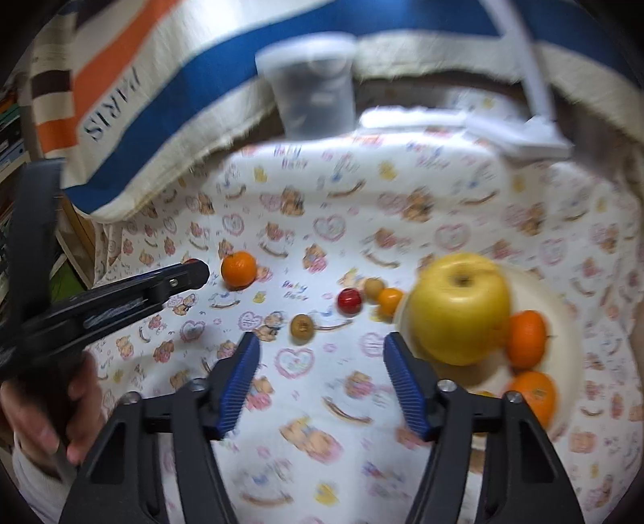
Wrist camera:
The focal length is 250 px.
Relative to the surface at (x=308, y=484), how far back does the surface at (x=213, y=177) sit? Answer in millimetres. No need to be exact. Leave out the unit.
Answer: 136
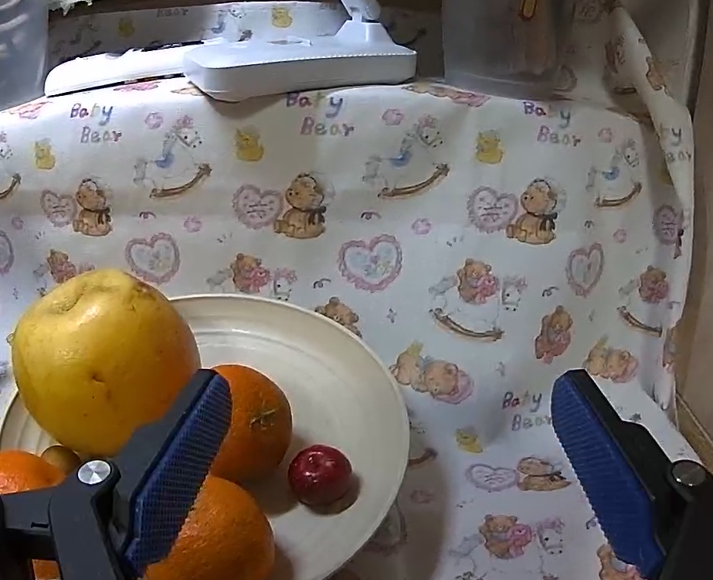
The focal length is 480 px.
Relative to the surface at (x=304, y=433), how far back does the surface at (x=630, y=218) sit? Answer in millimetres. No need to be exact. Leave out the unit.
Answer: 40
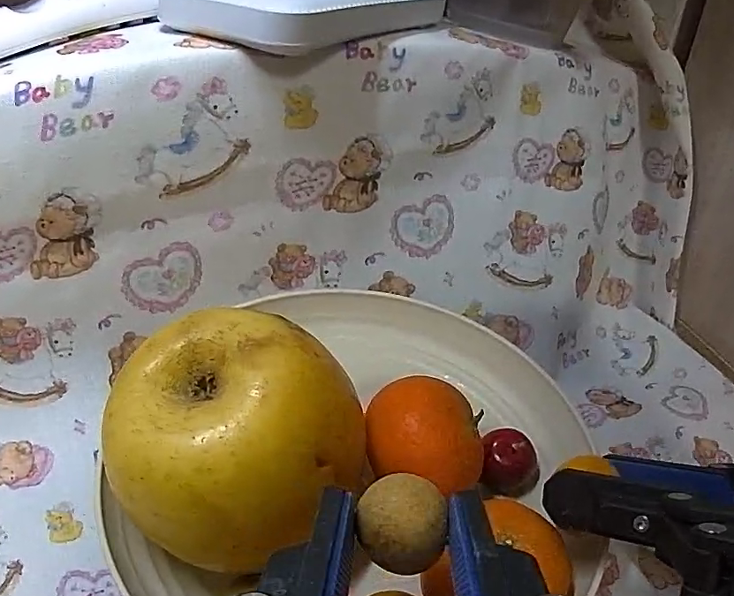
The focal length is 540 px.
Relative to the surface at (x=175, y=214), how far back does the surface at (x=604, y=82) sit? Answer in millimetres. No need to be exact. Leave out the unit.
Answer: 82
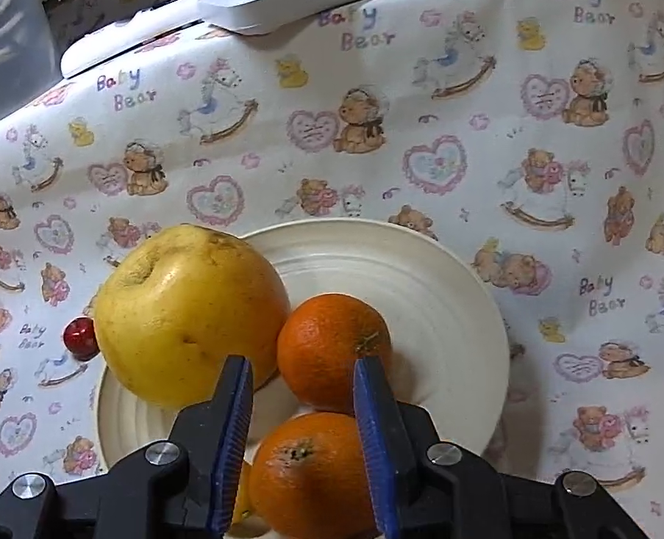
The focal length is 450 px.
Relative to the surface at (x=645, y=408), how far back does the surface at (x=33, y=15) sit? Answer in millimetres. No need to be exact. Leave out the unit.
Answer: 50
